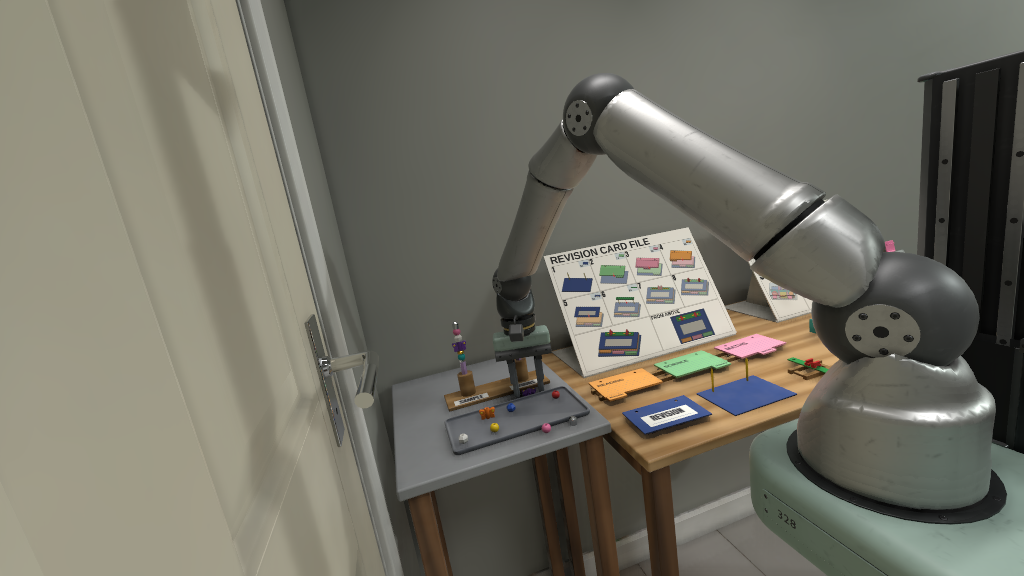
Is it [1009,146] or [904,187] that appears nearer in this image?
[1009,146]

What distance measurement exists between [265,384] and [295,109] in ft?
1.833

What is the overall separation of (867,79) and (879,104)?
3.76 inches

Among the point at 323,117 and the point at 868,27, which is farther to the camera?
the point at 868,27

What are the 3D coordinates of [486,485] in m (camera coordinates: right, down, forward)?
(-0.069, 0.538, 1.148)

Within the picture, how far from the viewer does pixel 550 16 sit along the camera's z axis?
100.3 cm

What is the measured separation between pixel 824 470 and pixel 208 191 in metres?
0.583

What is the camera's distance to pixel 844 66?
4.193 ft

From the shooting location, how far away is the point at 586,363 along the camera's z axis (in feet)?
3.114

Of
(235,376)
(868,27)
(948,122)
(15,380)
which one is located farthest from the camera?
(868,27)

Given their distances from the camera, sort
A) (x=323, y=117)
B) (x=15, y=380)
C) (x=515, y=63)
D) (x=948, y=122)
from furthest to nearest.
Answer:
1. (x=515, y=63)
2. (x=323, y=117)
3. (x=948, y=122)
4. (x=15, y=380)

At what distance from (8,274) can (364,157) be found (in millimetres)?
884

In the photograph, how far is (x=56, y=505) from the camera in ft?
0.388

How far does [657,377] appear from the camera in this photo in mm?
891

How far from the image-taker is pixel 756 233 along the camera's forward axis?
418mm

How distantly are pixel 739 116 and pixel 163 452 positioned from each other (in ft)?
4.622

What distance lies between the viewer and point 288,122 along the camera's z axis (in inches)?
20.42

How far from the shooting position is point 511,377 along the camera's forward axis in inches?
33.29

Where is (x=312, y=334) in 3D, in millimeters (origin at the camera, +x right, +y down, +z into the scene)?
(-214, 50, 452)

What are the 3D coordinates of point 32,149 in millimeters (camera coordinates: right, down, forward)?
(-156, -45, 137)

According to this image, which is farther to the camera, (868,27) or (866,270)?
(868,27)

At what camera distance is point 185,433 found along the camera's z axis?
18.8 cm

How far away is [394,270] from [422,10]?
576 millimetres
